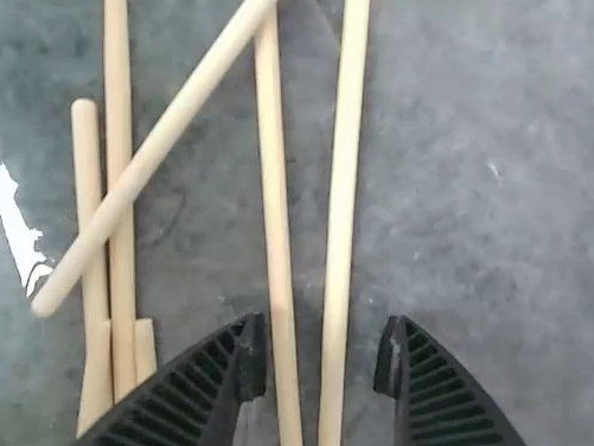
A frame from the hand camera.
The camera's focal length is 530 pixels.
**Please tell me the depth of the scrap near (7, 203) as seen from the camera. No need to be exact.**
13 centimetres or so.

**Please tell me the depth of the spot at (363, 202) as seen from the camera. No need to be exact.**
12 centimetres or so.

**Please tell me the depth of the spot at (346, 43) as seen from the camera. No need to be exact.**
12 centimetres or so.

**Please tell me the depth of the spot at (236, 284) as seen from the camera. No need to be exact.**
13 centimetres or so.

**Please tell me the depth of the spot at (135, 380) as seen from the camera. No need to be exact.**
13 centimetres or so.

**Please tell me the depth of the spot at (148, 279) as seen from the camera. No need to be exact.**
13 centimetres or so.

